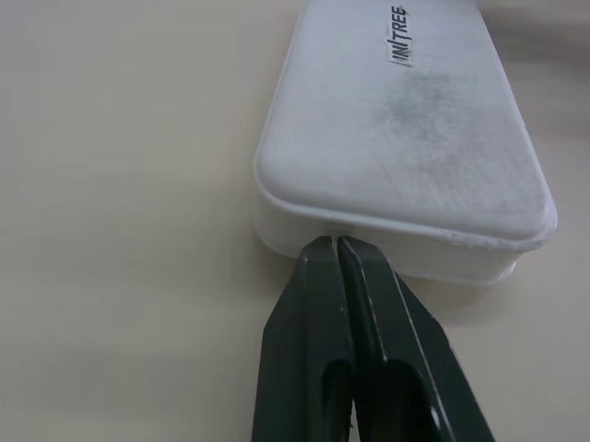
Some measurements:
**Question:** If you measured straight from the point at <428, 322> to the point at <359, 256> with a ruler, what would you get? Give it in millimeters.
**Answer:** 19

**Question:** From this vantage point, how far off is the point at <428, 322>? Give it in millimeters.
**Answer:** 63

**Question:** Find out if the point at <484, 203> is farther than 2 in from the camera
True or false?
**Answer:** true

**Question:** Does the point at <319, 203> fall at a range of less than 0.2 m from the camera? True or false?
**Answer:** true

